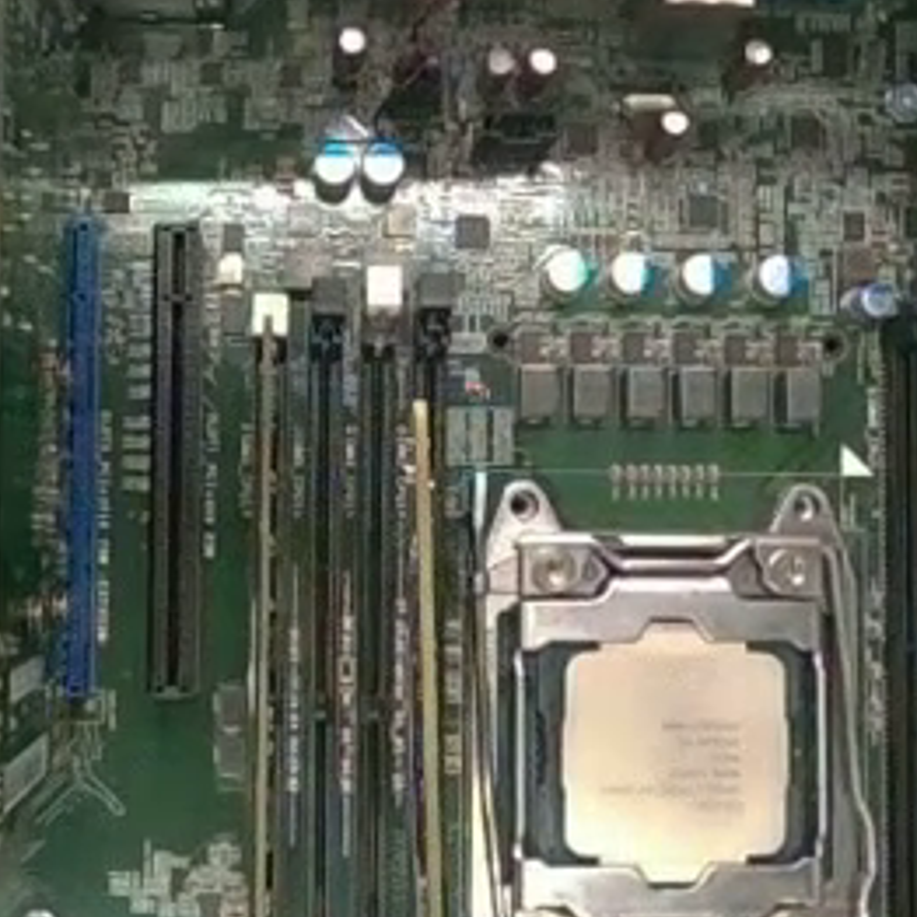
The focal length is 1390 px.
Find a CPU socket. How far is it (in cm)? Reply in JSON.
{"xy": [670, 803], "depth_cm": 26.3}
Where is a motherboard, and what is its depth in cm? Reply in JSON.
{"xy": [99, 481], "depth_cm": 27.0}
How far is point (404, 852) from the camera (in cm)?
26.8
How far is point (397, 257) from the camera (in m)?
0.274
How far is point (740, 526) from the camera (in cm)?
27.3
